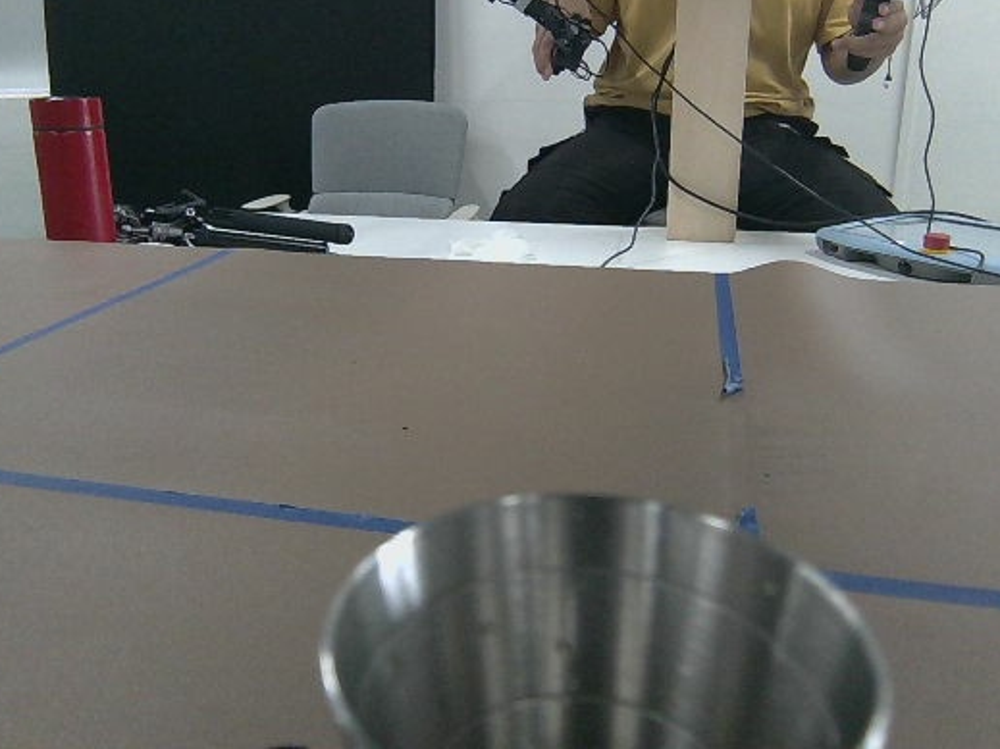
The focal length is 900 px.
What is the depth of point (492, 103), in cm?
255.2
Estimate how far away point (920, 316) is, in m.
0.559
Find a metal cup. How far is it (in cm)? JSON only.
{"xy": [530, 622], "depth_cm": 10.3}
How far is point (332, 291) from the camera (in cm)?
63.6
